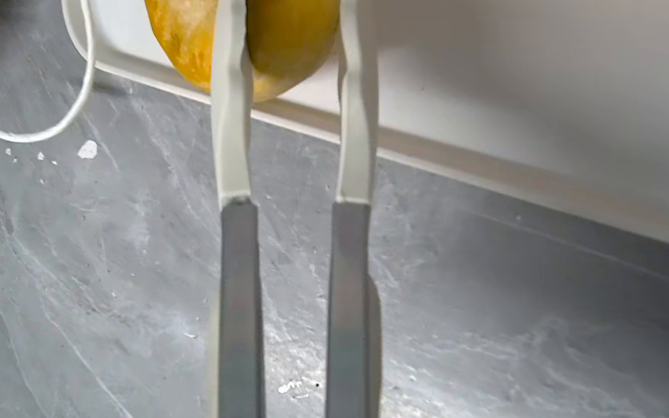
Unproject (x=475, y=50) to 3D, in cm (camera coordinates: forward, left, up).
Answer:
(17.3, -4.4, 4.6)

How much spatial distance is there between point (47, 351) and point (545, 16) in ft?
0.888

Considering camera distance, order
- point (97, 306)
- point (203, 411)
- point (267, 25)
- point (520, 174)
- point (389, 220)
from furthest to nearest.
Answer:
1. point (97, 306)
2. point (203, 411)
3. point (389, 220)
4. point (520, 174)
5. point (267, 25)

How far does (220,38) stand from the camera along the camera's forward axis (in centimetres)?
11.9

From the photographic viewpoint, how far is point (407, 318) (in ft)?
0.600

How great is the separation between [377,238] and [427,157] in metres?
0.033

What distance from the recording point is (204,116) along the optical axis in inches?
8.58

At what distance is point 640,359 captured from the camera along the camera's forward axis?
15.6 centimetres

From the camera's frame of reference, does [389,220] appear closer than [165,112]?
Yes

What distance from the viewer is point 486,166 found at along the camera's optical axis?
0.170 meters

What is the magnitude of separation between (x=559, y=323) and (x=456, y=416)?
0.045 m

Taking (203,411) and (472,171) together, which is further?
(203,411)

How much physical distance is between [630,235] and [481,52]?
0.226 feet

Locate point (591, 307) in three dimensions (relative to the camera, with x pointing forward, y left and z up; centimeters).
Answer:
(16.2, -7.8, -2.9)

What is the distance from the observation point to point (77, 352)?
0.251m

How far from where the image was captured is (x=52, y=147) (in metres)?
0.257

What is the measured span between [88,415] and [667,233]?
25.9 centimetres

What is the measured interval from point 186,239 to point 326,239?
0.068 meters

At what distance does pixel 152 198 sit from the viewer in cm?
23.0

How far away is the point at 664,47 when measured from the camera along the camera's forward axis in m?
0.154

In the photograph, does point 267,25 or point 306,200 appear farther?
point 306,200

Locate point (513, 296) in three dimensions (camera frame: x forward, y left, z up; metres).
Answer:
(0.170, -0.057, -0.027)

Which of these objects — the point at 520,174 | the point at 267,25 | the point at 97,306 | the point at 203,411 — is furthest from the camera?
the point at 97,306
